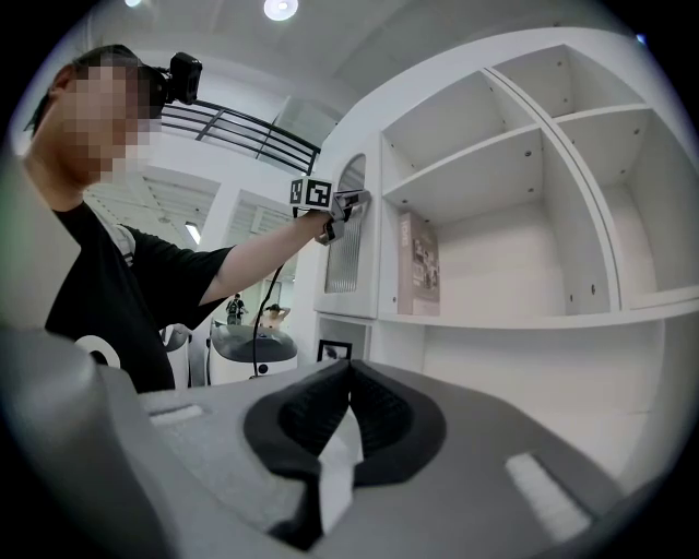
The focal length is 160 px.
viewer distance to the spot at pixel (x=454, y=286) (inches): 17.6
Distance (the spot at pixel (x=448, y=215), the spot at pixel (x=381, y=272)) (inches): 11.9
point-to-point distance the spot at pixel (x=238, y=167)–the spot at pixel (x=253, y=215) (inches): 35.0
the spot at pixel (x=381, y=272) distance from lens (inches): 14.8
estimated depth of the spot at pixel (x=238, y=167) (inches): 54.6
